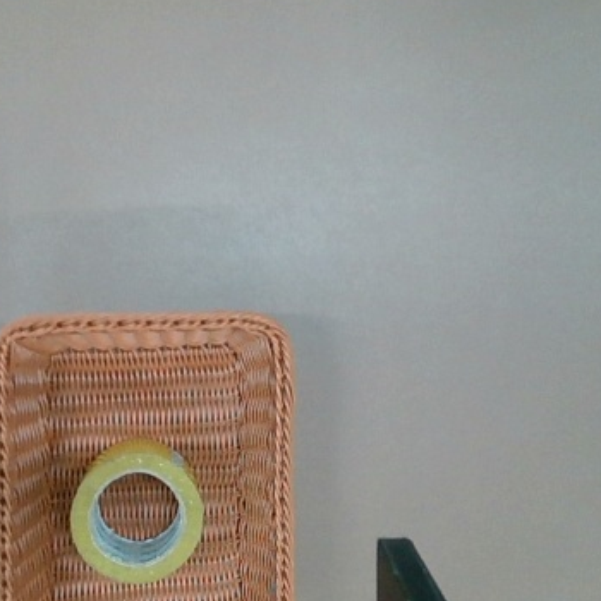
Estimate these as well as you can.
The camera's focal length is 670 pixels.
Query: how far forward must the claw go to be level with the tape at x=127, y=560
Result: 37.9 cm ahead.
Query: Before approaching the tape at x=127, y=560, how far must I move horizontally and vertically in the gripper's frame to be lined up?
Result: Move 6.9 cm to the left and 19.8 cm down.
